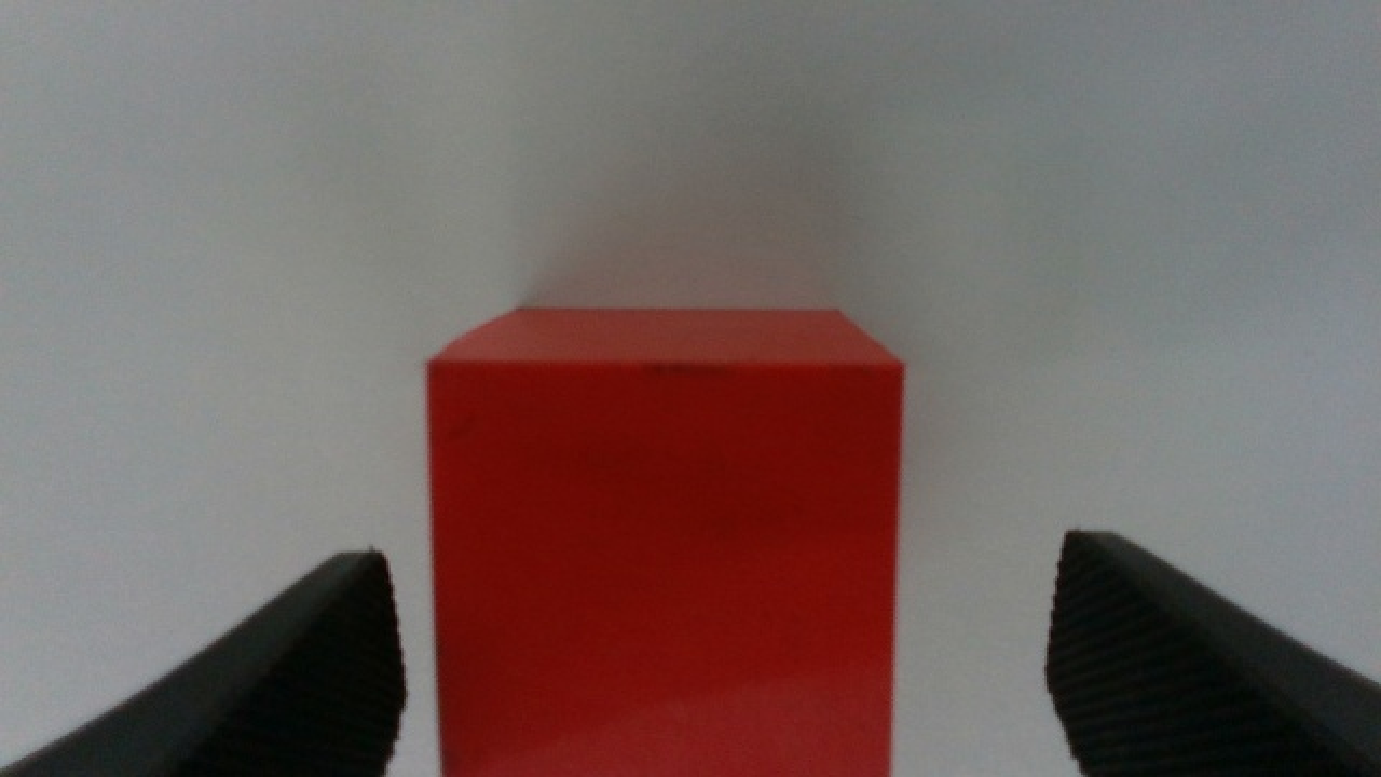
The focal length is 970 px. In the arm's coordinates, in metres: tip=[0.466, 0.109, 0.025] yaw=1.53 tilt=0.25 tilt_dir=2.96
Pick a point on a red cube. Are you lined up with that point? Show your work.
Red cube: at (670, 441)
Where the gripper would land: (736, 656)
Gap right in the image ≈ -0.008 m
Gap up in the image ≈ 0.030 m
Image right, in the arm's axes = (cos(yaw), sin(yaw)) = (cos(1.53), sin(1.53)) = (0.041, 0.999)
Image up, in the arm's axes = (-sin(yaw), cos(yaw)) = (-0.999, 0.041)
Move = gap right × image right + gap up × image up = -0.008 × (0.041, 0.999) + 0.030 × (-0.999, 0.041) = (-0.030, -0.007) m
Target = tip + move = (0.466, 0.109) + (-0.030, -0.007) = (0.436, 0.102) m
Distance to move = √((-0.030)² + (-0.007)²) = 0.031 m
Lined up (within 0.02 m)? 0.031 ≥ 0.02, so no
